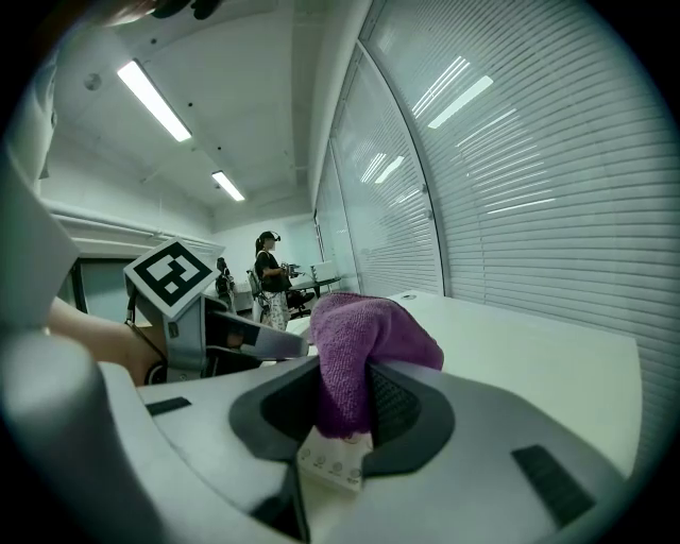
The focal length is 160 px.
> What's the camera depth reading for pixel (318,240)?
approx. 473 cm
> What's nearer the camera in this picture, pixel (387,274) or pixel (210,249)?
pixel (387,274)
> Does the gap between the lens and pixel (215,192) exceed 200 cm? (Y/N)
Y
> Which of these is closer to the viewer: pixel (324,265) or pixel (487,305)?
pixel (487,305)
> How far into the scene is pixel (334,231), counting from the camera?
approx. 234 cm
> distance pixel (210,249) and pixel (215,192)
approx. 153 cm
